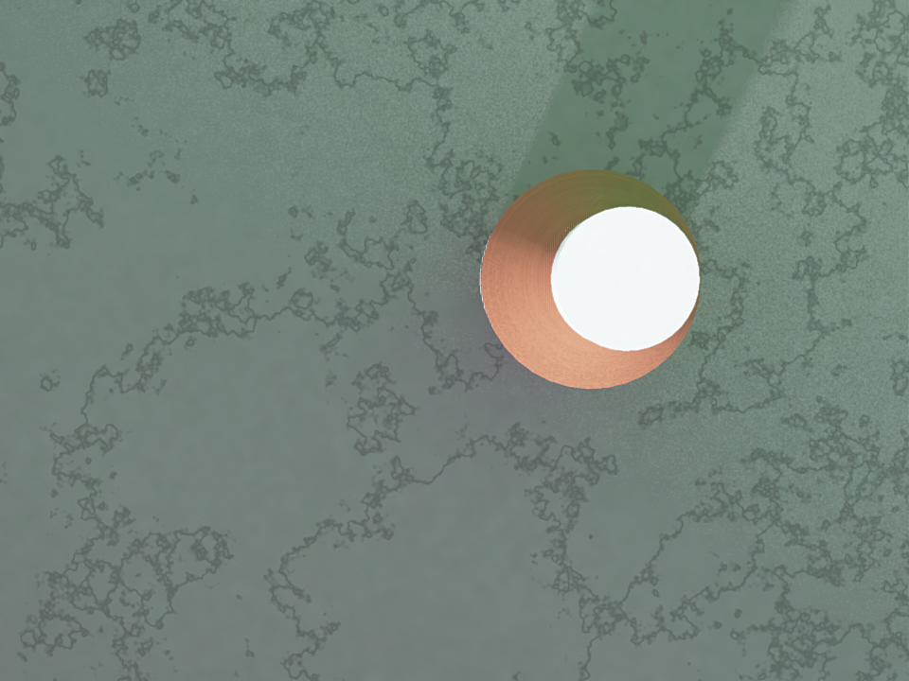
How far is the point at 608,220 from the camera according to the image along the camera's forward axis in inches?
12.01

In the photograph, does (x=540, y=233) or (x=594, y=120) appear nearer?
(x=540, y=233)

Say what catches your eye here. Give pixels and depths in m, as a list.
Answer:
- bottle [591, 278]: 0.306 m

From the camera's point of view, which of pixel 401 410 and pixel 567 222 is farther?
pixel 401 410

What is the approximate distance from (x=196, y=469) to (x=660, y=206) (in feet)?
0.759

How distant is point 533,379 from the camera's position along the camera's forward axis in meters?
0.538

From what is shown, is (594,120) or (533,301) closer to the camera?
(533,301)

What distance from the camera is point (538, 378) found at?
53.8cm

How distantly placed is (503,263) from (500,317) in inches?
0.62

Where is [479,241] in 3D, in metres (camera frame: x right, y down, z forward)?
(0.009, -0.036, 0.536)

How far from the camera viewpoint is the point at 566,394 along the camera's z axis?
53.8cm

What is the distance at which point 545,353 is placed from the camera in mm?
381

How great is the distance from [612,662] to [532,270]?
228 mm

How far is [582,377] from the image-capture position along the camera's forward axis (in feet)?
1.280

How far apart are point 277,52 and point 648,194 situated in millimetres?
198

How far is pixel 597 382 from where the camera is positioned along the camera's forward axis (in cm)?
39.4

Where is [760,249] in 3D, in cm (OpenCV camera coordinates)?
(11.2, -3.3, 53.5)

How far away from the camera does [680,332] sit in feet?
1.283
